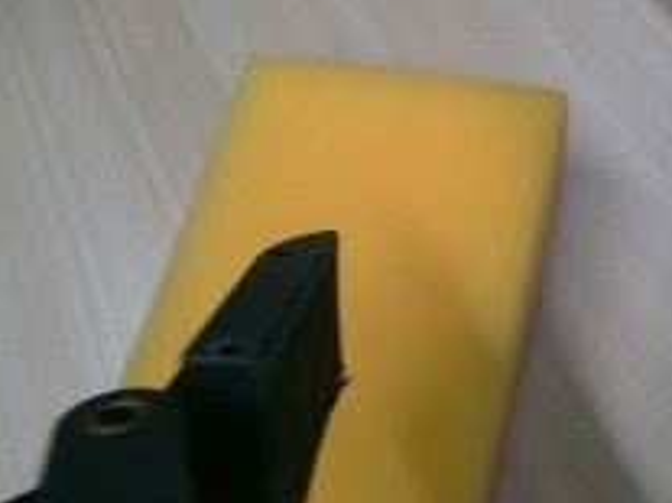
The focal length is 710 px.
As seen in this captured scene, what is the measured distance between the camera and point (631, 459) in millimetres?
134

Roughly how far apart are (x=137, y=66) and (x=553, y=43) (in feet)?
0.382

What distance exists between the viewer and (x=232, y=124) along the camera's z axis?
0.517ft

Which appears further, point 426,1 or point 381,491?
point 426,1

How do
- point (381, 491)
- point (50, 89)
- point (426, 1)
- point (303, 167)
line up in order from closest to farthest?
1. point (381, 491)
2. point (303, 167)
3. point (426, 1)
4. point (50, 89)

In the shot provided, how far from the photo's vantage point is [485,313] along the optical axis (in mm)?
126

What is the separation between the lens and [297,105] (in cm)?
15.4

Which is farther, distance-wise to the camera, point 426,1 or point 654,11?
point 426,1

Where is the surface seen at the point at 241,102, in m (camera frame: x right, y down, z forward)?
(-0.020, -0.033, 0.159)

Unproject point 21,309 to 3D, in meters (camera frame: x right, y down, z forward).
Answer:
(-0.077, 0.014, 0.190)

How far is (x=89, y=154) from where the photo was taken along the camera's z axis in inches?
7.97

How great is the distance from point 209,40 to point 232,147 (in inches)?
2.52

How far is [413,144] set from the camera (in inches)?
5.62

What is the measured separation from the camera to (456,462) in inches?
4.67

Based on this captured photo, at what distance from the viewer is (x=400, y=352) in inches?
5.04

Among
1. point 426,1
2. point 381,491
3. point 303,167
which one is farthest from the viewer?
point 426,1

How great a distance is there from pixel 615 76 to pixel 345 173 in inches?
2.92

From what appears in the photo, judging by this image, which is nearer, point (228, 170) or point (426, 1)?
point (228, 170)

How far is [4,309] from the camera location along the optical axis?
0.630ft

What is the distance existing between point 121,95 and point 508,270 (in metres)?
0.129

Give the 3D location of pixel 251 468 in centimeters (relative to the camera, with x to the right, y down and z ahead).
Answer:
(-0.8, 2.1, 7.2)

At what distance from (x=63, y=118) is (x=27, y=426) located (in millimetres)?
85

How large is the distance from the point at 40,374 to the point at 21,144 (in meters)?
0.068
